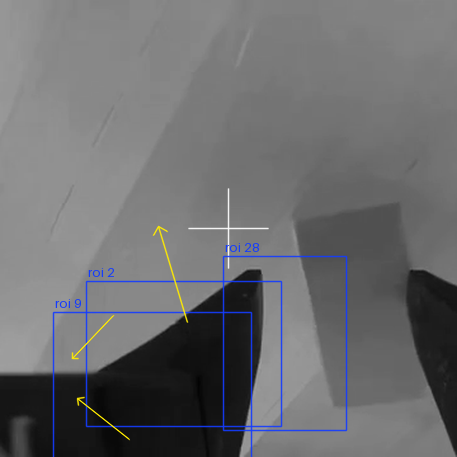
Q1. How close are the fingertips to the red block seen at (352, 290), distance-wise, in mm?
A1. 9mm

